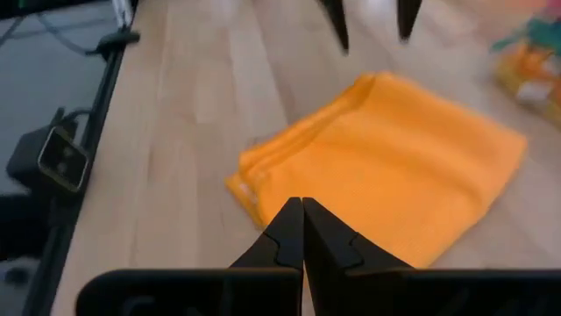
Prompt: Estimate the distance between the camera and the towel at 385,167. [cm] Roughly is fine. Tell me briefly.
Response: Estimated at 22 centimetres.

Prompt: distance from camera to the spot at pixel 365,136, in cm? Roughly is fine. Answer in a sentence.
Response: The camera is 23 centimetres from the spot at pixel 365,136.

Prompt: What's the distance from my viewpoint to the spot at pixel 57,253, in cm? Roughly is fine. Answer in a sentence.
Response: The spot at pixel 57,253 sits about 22 centimetres away.

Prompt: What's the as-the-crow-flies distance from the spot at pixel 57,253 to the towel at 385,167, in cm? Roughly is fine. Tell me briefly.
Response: 26 centimetres

